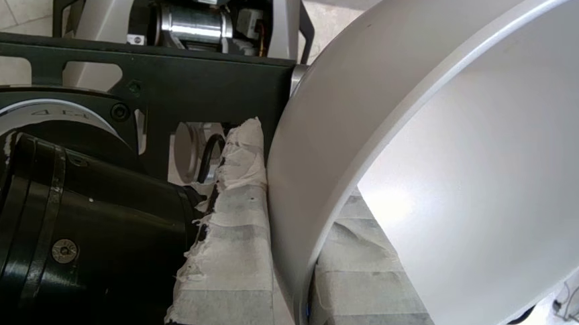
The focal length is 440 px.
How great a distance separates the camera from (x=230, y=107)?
0.308 meters

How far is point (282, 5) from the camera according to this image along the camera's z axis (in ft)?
3.152

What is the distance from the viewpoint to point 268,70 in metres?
0.311

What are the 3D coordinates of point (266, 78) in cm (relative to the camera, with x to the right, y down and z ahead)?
(-1.7, -6.0, 31.2)

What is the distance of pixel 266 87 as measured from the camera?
1.032ft

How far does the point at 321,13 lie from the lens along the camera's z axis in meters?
1.327

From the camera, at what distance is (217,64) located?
29.6 cm

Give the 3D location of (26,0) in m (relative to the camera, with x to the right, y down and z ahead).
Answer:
(-0.605, -0.375, 0.939)

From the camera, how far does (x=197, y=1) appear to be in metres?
0.904

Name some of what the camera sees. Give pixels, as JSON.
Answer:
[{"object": "dish", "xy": [449, 117]}]

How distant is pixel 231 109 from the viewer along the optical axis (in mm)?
309
